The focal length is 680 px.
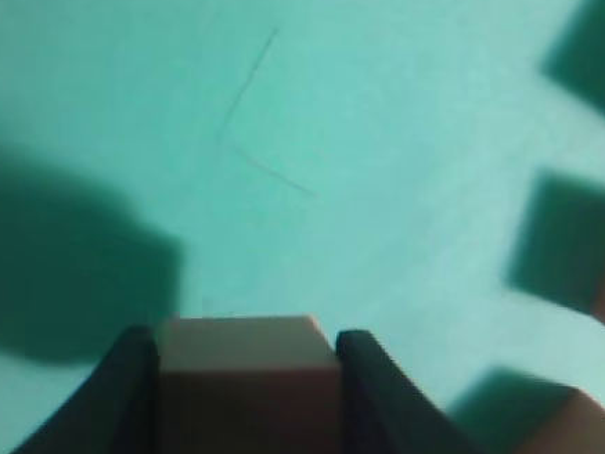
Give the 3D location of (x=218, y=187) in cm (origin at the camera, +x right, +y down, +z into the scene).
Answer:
(-2.0, -0.9, 15.9)

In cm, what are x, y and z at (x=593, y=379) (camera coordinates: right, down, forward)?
(7.4, 3.9, 18.5)

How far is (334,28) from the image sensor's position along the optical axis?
15.5 cm

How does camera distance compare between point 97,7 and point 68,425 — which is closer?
point 68,425

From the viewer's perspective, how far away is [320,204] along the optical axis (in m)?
0.164

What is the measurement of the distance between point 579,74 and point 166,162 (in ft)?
0.331

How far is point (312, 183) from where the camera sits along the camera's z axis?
16.2 centimetres

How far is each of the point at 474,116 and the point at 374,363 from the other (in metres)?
0.082

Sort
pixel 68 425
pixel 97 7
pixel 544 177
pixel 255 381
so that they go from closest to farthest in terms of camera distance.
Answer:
pixel 68 425
pixel 255 381
pixel 97 7
pixel 544 177

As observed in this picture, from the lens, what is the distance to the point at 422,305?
0.173 metres

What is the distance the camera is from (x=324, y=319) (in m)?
0.170

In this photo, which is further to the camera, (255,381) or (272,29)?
(272,29)

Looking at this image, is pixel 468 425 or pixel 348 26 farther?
pixel 468 425

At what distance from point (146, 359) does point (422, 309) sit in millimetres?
87

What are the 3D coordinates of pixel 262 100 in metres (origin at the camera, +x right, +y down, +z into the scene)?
(-0.009, -0.029, 0.156)

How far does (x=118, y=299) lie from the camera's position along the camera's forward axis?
0.526 feet

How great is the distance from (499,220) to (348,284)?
1.58 inches

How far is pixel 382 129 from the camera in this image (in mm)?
162

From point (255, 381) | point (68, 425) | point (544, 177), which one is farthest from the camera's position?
point (544, 177)

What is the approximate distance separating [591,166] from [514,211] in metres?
0.022

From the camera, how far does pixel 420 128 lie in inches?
6.44

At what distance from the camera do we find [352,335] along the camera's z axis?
11.6 centimetres

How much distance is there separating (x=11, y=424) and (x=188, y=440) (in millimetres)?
79
